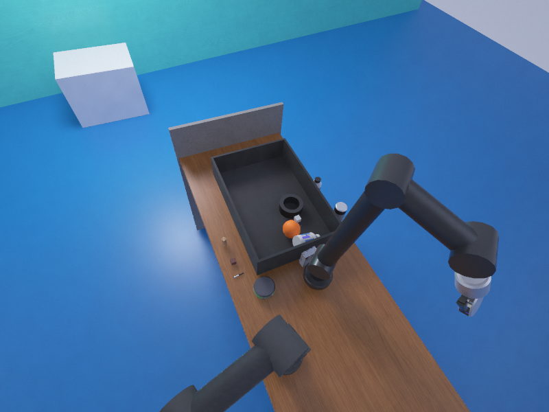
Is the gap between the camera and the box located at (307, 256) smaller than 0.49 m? No.
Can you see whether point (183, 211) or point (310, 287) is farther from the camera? Point (183, 211).
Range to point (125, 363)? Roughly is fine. ~1.6 m.
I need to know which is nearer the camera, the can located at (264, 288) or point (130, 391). The can located at (264, 288).
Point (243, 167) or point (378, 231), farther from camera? Point (378, 231).
